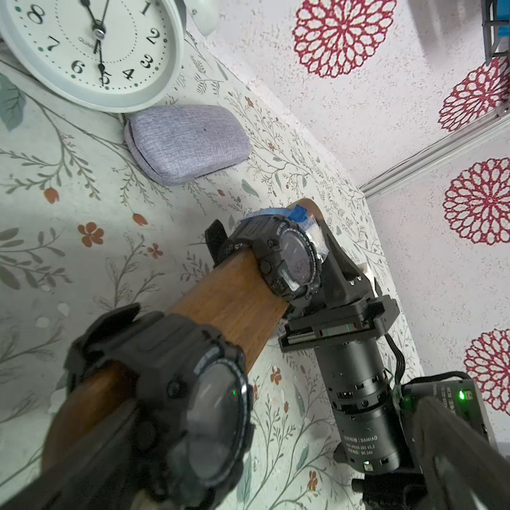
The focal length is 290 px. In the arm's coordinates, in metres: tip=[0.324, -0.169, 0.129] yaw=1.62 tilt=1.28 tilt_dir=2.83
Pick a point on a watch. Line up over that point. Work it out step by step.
Watch: pixel (272, 230)
Going straight down, the gripper lands at: (254, 419)
Offset right in the image ~ 0.015 m
Offset up in the image ~ 0.100 m
Image right, in the arm's axes = (cos(yaw), sin(yaw)) = (cos(1.62), sin(1.62)) = (-0.049, 0.999)
Image up, in the arm's axes = (-sin(yaw), cos(yaw)) = (-0.999, -0.049)
Move = offset right * image right + offset up * image up = 0.015 * (-0.049, 0.999) + 0.100 * (-0.999, -0.049) = (-0.101, 0.010) m
Goal = tip + move = (0.324, -0.169) + (-0.101, 0.010) = (0.223, -0.159) m
Distance to move = sqrt((-0.101)**2 + 0.010**2) = 0.101 m
Already lined up (within 0.02 m)? 0.101 >= 0.02, so no
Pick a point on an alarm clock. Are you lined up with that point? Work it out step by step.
Alarm clock: pixel (102, 50)
Going straight down, the gripper lands at: (254, 419)
Offset right in the image ~ -0.103 m
Offset up in the image ~ 0.191 m
Image right, in the arm's axes = (cos(yaw), sin(yaw)) = (cos(1.62), sin(1.62)) = (-0.049, 0.999)
Image up, in the arm's axes = (-sin(yaw), cos(yaw)) = (-0.999, -0.049)
Move = offset right * image right + offset up * image up = -0.103 * (-0.049, 0.999) + 0.191 * (-0.999, -0.049) = (-0.186, -0.112) m
Goal = tip + move = (0.324, -0.169) + (-0.186, -0.112) = (0.138, -0.281) m
Distance to move = sqrt((-0.186)**2 + (-0.112)**2) = 0.217 m
Lined up (within 0.02 m)? 0.217 >= 0.02, so no
